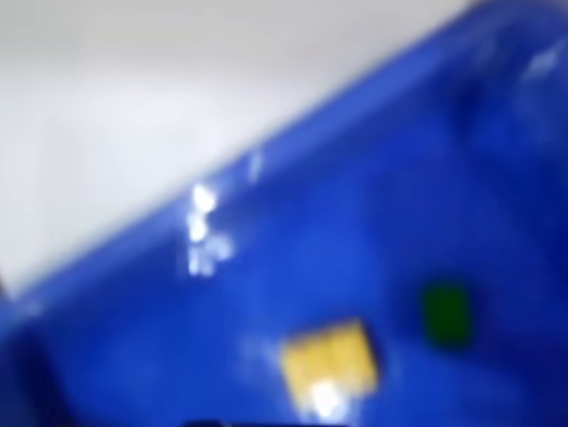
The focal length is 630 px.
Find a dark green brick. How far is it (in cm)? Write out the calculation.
Location: (445, 311)
Opposite edges: (447, 282), (447, 347)
Apparent span = 347 - 282 = 65 px
True span ≈ 1.8 cm
Distance from the camera = focal length · true span / apparent span = 630 · 1.8 / 65 = 17.4 cm
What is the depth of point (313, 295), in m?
0.188
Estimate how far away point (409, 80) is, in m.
0.131
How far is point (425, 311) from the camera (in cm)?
18.1
